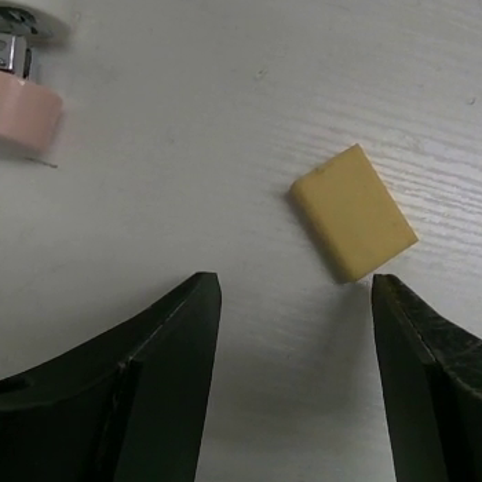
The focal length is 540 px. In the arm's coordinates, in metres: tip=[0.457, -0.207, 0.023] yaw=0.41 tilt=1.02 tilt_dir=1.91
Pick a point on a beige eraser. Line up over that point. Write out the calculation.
Beige eraser: pixel (343, 197)
Spot straight below the gripper: (292, 284)
Gap right in the picture ≈ 0.013 m
Gap up in the picture ≈ 0.023 m
Picture right, in the arm's axes = (cos(yaw), sin(yaw)) = (cos(0.41), sin(0.41)) = (0.917, 0.399)
Picture up, in the arm's axes = (-sin(yaw), cos(yaw)) = (-0.399, 0.917)
Move = gap right * picture right + gap up * picture up = 0.013 * (0.917, 0.399) + 0.023 * (-0.399, 0.917) = (0.003, 0.026) m
Goal = tip + move = (0.457, -0.207) + (0.003, 0.026) = (0.460, -0.181) m
Length of the move = sqrt(0.003^2 + 0.026^2) = 0.026 m
Already lined up (within 0.02 m)? 0.026 >= 0.02, so no
